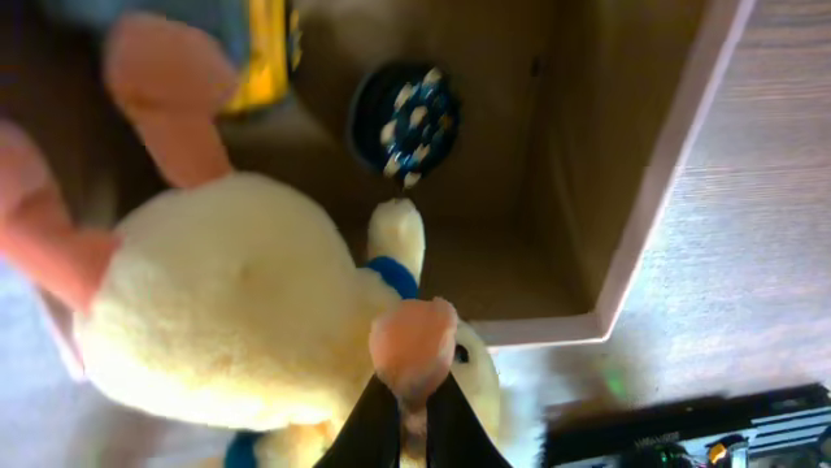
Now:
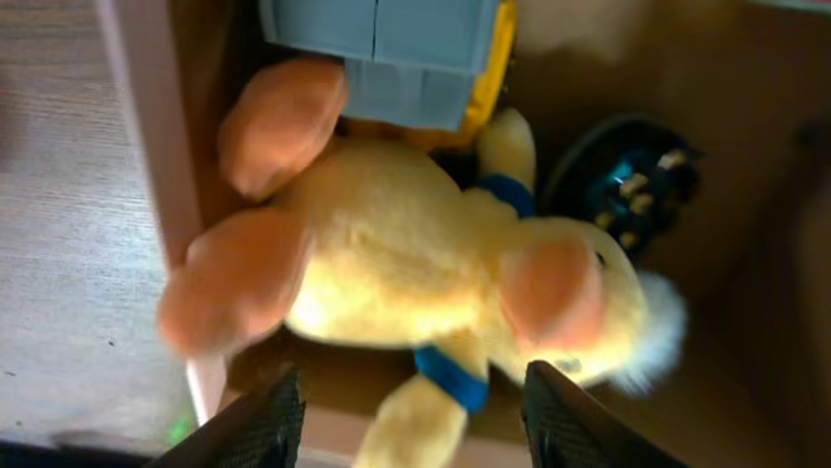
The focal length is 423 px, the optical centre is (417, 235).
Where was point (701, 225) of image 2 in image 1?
[492, 146]
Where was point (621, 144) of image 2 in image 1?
[396, 83]
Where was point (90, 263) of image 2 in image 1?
out of view
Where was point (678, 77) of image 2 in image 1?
[437, 30]
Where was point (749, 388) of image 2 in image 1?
[542, 257]
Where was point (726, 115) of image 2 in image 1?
[480, 55]
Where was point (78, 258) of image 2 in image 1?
out of view
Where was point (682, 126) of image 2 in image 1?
[452, 68]
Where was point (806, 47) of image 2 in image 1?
out of view
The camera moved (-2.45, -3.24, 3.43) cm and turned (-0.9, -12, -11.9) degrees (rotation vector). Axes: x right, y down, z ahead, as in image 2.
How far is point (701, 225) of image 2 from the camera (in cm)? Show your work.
Same point in image 1: (492, 146)
Lens distortion: small
With the camera's turn undone = (492, 146) rotated by (0.9, 12, 11.9) degrees = (607, 161)
Disparity in x = 607 - 701 = -94 px
Pixels from centre = 607 - 417 = 190 px
Depth = (focal length × move right - pixels from centre × move ahead) / disparity = (423 × (-2.45) - 190 × 3.43) / (-94) = (-1036.35 - 651.7) / (-94) = -1688.05 / (-94) = 18.0 cm
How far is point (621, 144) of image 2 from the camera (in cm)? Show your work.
Same point in image 1: (396, 83)
Lens distortion: small
With the camera's turn undone = (396, 83) rotated by (0.9, 12, 11.9) degrees = (518, 81)
Disparity in x = 518 - 621 = -103 px
Pixels from centre = 518 - 417 = 101 px
Depth = (focal length × move right - pixels from centre × move ahead) / disparity = (423 × (-2.45) - 101 × 3.43) / (-103) = (-1036.35 - 346.43) / (-103) = -1382.78 / (-103) = 13.4 cm
